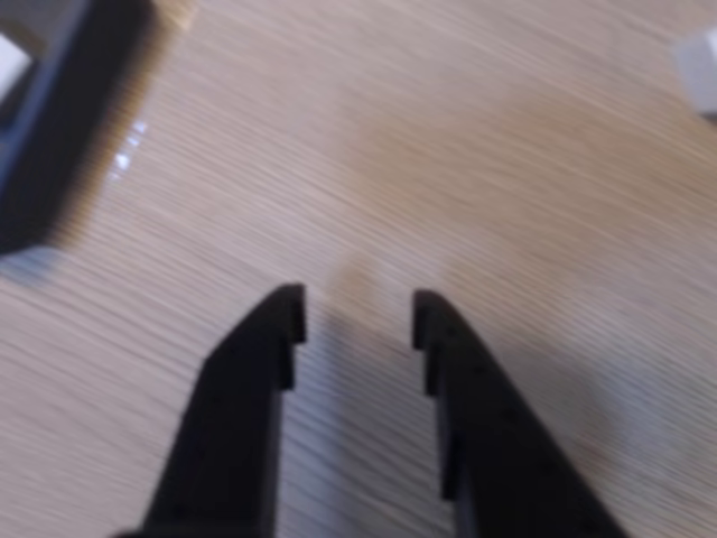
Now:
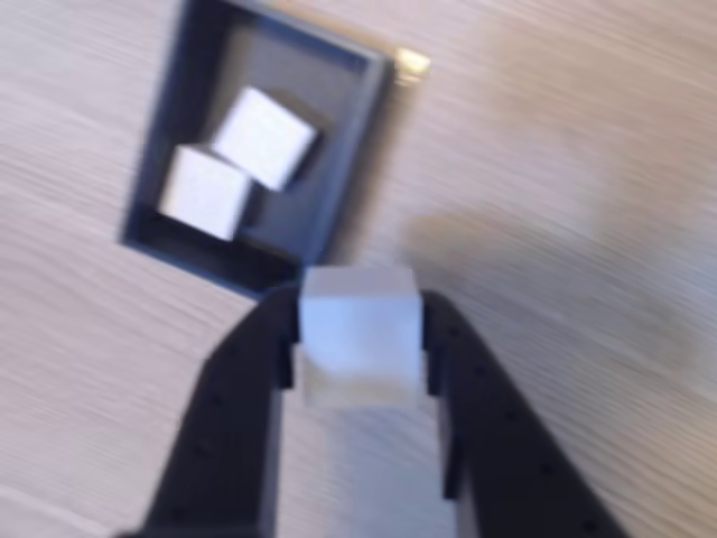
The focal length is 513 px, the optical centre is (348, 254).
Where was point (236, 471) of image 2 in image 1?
on the gripper
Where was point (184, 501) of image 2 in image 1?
on the gripper
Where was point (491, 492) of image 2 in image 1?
on the gripper
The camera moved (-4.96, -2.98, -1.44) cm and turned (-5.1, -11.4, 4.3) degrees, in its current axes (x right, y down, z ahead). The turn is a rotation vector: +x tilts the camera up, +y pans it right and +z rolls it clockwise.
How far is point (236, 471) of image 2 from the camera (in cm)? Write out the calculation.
Match in image 1: it moves with the camera, so can't triangulate
Depth by eye: about 7.0 cm
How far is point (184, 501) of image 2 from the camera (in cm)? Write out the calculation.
Match in image 1: it moves with the camera, so can't triangulate
Depth by eye: about 6.3 cm
